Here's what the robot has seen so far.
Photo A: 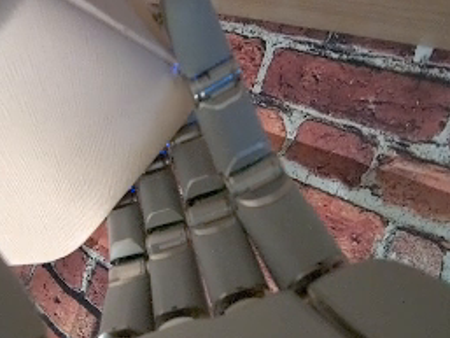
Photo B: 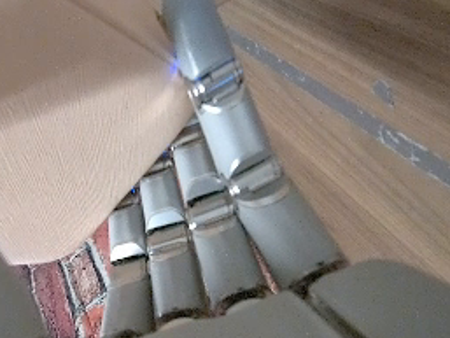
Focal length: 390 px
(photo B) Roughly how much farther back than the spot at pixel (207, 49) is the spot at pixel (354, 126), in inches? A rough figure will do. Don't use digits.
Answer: Nine inches
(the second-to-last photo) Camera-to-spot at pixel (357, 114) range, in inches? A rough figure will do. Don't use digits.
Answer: Nineteen inches
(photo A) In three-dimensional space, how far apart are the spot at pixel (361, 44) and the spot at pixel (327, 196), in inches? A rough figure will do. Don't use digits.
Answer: Six inches
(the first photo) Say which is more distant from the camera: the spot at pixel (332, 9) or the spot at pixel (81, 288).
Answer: The spot at pixel (81, 288)
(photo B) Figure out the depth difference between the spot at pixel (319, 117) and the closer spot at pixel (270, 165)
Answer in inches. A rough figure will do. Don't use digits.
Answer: Ten inches
